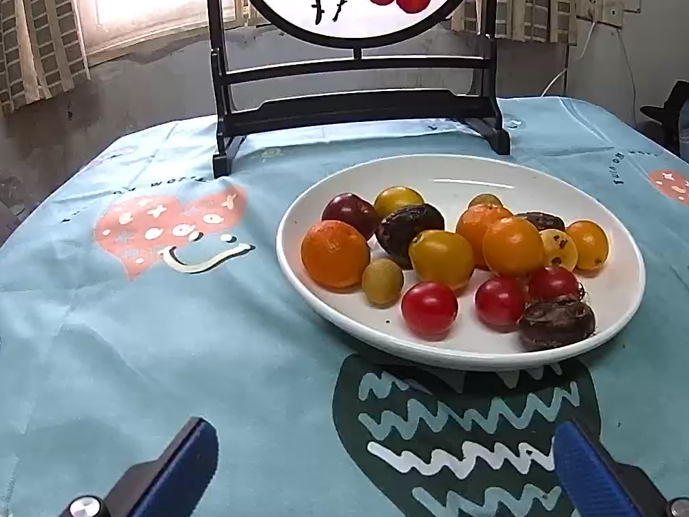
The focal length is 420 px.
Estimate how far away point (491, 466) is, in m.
0.181
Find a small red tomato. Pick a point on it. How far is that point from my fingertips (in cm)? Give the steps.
Where the fingertips would meet: at (383, 410), depth ~ 13.1 cm
Small red tomato: at (431, 306), depth ~ 22.6 cm
Forward = object depth - fingertip depth = 22.6 - 13.1 = 9.5 cm
Right of the fingertips ~ 2.6 cm
Down from the fingertips ~ -3.1 cm
Distance = sqrt(forward**2 + right**2 + down**2) = sqrt(9.5**2 + 2.6**2 + (-3.1)**2) = 10.3 cm
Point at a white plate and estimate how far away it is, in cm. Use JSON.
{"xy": [446, 181], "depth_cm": 37.5}
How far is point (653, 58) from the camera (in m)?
1.031
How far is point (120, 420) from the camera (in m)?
0.194
